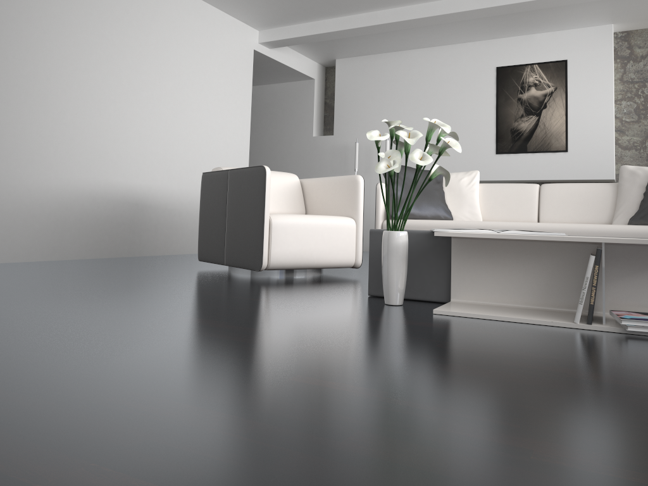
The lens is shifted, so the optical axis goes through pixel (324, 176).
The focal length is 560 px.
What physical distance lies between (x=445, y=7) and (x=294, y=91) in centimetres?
284

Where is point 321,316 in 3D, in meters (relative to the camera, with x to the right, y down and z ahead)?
(-0.01, 0.51, 2.02)

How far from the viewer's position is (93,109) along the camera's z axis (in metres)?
4.39

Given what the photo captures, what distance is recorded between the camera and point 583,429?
3.11 feet

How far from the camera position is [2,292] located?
2.36 metres

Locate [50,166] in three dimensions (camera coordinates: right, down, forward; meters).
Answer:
(-1.99, -0.07, 4.06)

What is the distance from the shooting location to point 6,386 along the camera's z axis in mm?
1082

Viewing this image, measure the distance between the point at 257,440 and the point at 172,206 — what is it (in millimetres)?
4469

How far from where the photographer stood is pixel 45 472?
73 cm

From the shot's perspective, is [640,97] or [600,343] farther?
[640,97]

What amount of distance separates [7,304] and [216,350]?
1.08 meters

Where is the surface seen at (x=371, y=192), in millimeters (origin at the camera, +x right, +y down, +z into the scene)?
(590, 199, 6968)

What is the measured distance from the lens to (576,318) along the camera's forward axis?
6.32 feet

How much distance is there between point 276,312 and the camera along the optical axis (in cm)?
207

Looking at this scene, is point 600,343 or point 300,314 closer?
point 600,343

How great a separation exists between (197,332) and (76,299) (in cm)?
84

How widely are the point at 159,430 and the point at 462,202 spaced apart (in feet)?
12.5

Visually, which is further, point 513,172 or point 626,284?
point 513,172

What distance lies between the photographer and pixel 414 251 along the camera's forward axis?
2.53 metres

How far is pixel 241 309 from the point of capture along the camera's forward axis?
2.12 metres

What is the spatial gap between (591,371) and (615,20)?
5.37 metres

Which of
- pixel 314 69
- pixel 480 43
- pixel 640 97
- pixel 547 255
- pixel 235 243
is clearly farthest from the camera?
pixel 314 69

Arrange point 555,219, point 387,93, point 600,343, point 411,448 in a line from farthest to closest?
point 387,93
point 555,219
point 600,343
point 411,448
